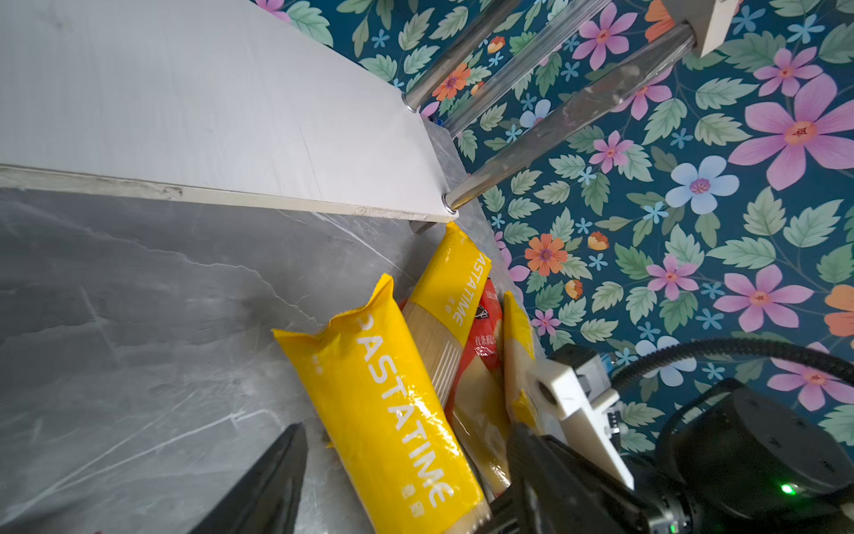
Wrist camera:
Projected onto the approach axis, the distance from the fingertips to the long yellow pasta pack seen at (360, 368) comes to 3.4in.
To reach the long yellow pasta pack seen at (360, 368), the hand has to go left.
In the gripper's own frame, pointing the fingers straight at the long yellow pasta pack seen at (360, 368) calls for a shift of 1.2in left and 2.1in down.
